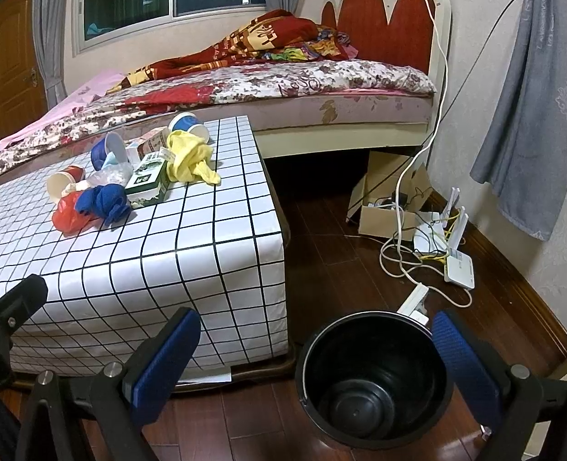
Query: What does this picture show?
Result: It shows a bedroom where gripper arms are positioned near a black bin and a table holding cups, crumpled bags or cloths and a small box, with a bed behind.
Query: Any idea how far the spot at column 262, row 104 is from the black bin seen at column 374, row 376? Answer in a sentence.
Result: In the real scene, the spot at column 262, row 104 and the black bin seen at column 374, row 376 are separated by 76.9 cm, point to point.
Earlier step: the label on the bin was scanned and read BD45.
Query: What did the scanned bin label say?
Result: It read BD45.
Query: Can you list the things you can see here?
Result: There is a table with a checked cloth and assorted litter on it, a bed with blankets, a black bucket-like bin, an open cardboard box, white cables and devices, curtains and two robot grippers.
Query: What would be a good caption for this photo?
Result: Two grippers face a cluttered checked table and an empty black bin in a bedroom.
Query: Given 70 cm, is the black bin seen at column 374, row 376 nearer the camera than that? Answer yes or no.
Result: yes
